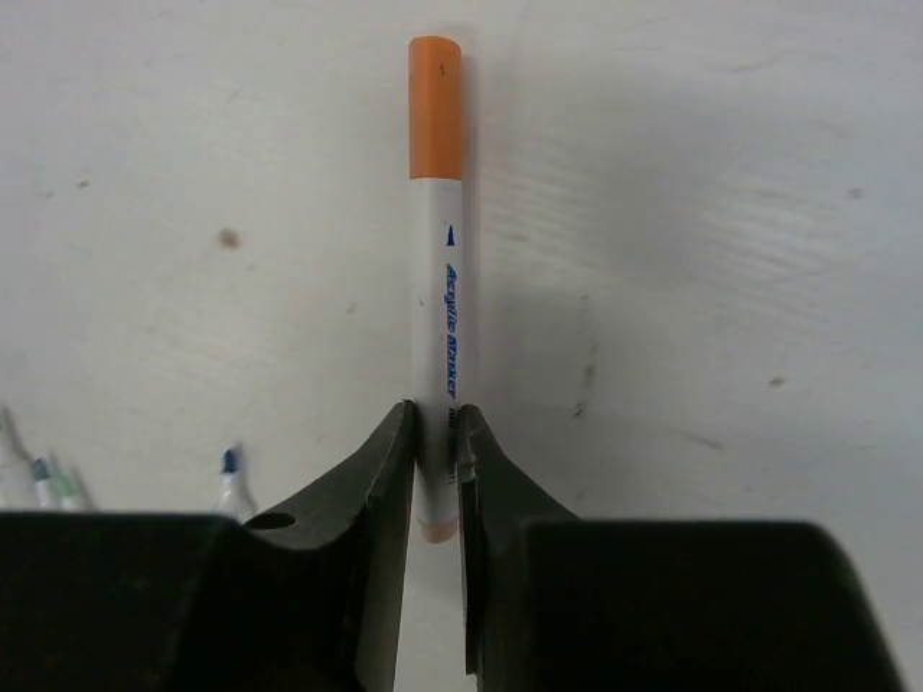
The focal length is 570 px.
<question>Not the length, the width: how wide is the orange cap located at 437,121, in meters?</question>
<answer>Approximately 0.012 meters.</answer>
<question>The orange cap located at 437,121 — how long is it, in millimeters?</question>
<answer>I'd guess 31 millimeters.</answer>
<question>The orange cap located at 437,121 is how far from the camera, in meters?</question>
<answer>Roughly 0.128 meters from the viewpoint.</answer>
